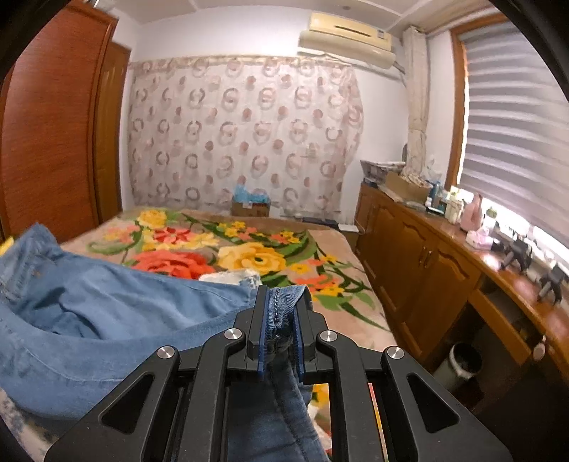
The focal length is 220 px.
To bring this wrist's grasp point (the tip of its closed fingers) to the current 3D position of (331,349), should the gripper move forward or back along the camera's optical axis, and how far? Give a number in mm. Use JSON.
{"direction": "back", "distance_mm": 61}

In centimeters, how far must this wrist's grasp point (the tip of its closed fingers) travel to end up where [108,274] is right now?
34.3

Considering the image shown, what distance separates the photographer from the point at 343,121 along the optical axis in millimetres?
1753

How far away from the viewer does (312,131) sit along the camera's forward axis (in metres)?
1.801

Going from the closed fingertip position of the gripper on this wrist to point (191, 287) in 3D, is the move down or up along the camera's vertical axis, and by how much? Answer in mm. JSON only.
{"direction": "down", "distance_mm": 47}

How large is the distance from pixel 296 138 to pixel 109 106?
6.096 ft

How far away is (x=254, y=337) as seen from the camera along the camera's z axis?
0.076 meters

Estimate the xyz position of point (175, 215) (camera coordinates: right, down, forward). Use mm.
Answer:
(-656, -132, 1299)

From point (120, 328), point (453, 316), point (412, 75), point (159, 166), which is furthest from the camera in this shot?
point (159, 166)

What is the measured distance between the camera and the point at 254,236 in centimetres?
119.7

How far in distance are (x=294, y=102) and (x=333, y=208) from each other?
1062 mm

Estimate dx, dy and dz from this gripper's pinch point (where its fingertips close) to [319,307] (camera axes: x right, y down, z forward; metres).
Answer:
(0.142, 0.211, 0.597)

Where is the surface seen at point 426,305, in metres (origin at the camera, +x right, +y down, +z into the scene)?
(0.817, 0.384, 0.962)

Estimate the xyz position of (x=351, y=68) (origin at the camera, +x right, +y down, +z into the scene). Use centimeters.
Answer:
(69.1, -157.1, 152.1)

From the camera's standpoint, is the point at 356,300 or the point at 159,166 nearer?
the point at 356,300

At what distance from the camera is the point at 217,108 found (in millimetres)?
1700

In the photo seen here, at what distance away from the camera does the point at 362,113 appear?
1.719 m

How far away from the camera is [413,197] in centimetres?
132.3

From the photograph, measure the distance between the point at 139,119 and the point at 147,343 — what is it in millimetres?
2341

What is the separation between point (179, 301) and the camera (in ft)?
0.973

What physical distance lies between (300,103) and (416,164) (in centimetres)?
114.9

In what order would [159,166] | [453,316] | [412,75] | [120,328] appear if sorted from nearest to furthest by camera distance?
[120,328] → [453,316] → [412,75] → [159,166]

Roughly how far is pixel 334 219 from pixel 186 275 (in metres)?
1.628

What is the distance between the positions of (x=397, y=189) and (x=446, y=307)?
96.5 centimetres

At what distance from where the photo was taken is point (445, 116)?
1.188 meters

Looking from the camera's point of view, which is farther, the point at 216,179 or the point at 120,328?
the point at 216,179

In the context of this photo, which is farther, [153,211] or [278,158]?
[278,158]
